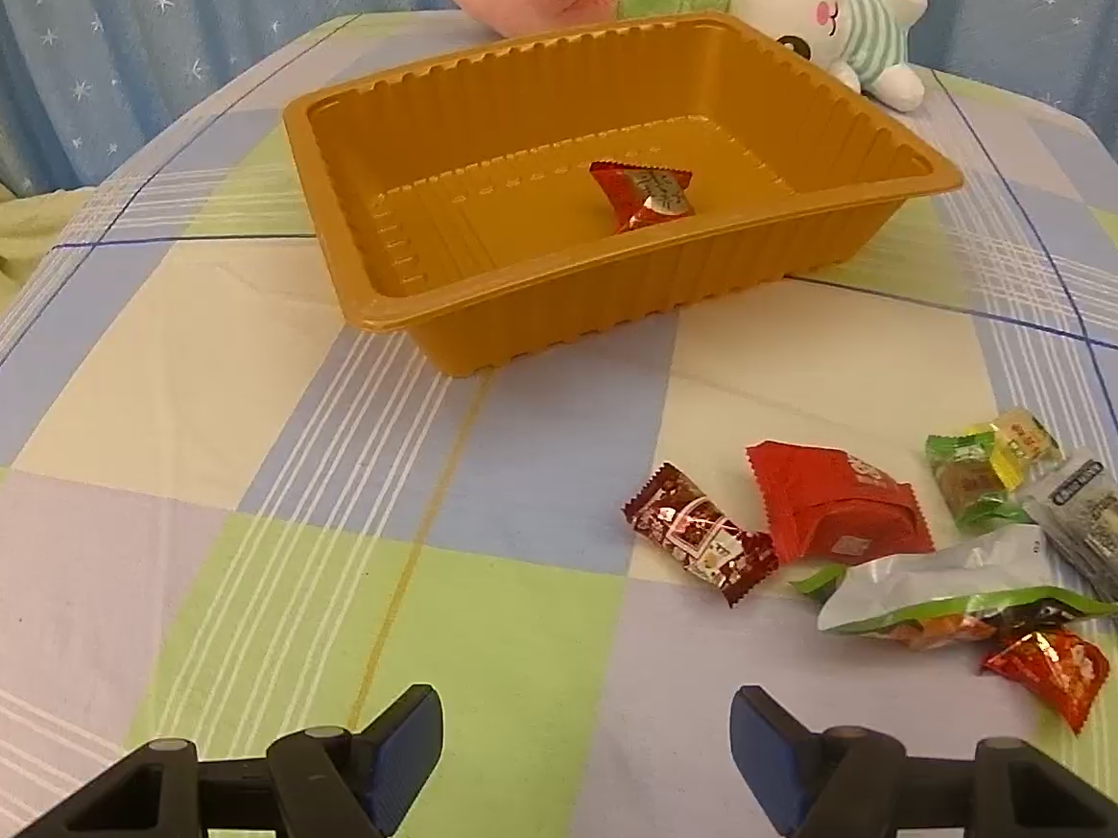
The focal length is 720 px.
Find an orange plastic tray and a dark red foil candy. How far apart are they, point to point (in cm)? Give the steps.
Orange plastic tray: at (460, 209), depth ≈ 34.6 cm
Dark red foil candy: at (673, 513), depth ≈ 23.0 cm
Gap across the image ≈ 18.7 cm
Depth gap = 34.6 - 23.0 = 11.6 cm
Total distance = sqrt(gap across the image^2 + depth gap^2) = sqrt(18.7^2 + 11.6^2) = 22.0 cm
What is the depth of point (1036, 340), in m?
0.305
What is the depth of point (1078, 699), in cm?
18.9
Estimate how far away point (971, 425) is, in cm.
26.5
